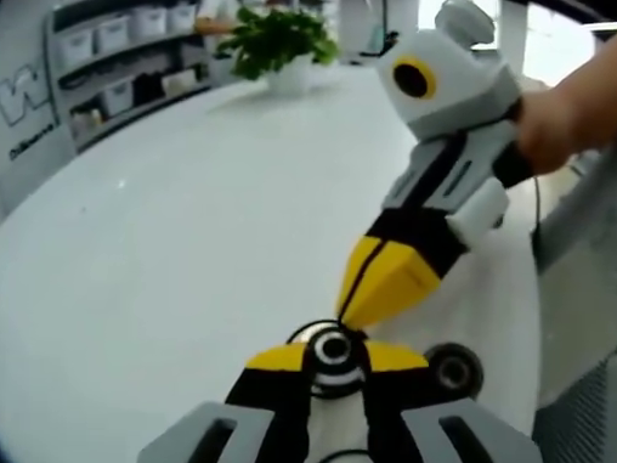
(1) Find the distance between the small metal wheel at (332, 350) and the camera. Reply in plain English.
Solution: I'd estimate 4.8 inches.
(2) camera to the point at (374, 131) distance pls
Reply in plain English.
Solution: I'd say 16.5 inches.
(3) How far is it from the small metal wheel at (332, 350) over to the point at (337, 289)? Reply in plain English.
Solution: About 2.5 inches, straight-line.
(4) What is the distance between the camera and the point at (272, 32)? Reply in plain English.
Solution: 21.7 inches or so.
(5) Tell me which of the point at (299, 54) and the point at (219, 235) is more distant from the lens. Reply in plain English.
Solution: That's the point at (299, 54).
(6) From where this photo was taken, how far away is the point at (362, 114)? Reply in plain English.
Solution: Its depth is about 20.0 inches.
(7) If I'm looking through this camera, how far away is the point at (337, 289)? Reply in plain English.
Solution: It's 7.2 inches away.
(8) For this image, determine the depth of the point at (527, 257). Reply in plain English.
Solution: 7.0 inches, roughly.
